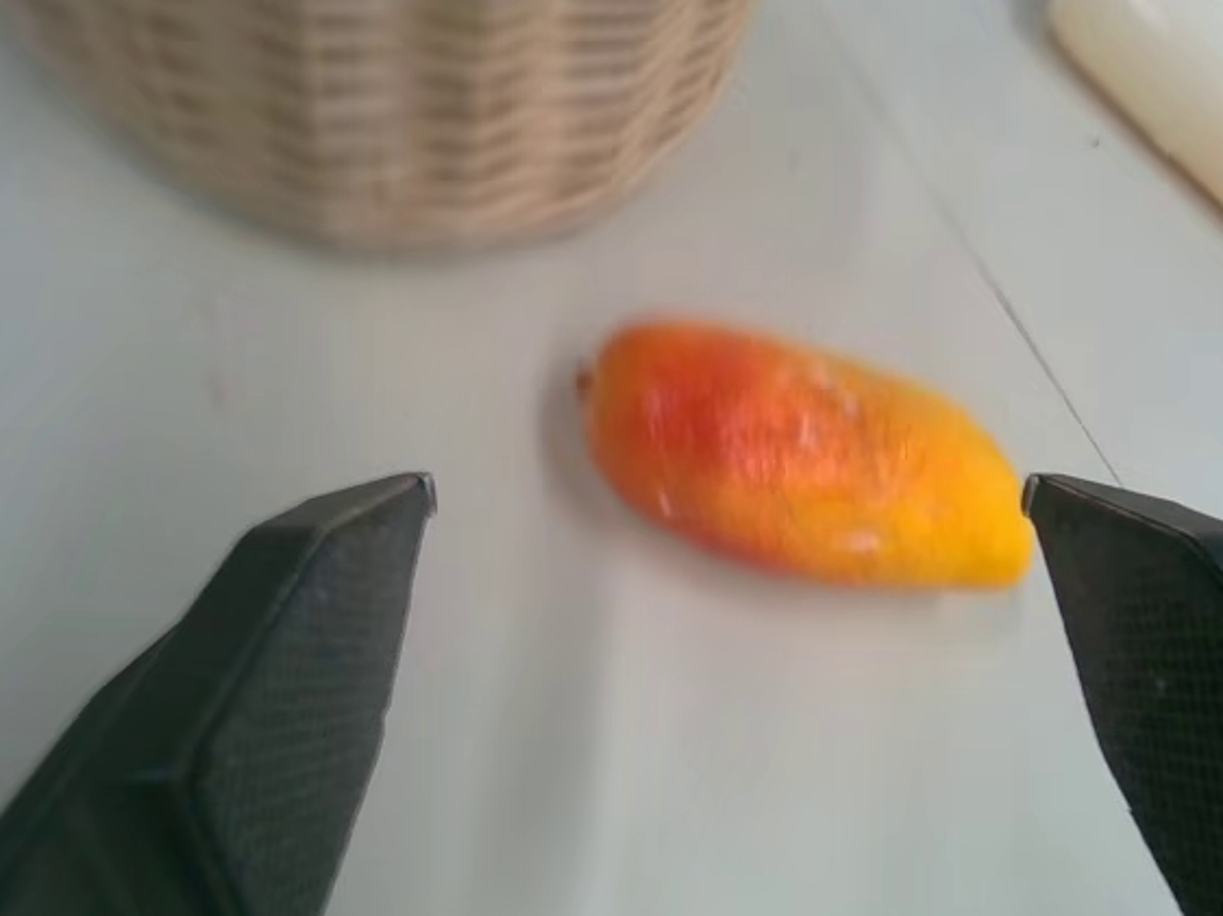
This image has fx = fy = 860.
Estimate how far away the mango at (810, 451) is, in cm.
19.7
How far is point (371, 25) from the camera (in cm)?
15.2
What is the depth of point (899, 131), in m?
0.343
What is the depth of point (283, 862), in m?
0.064
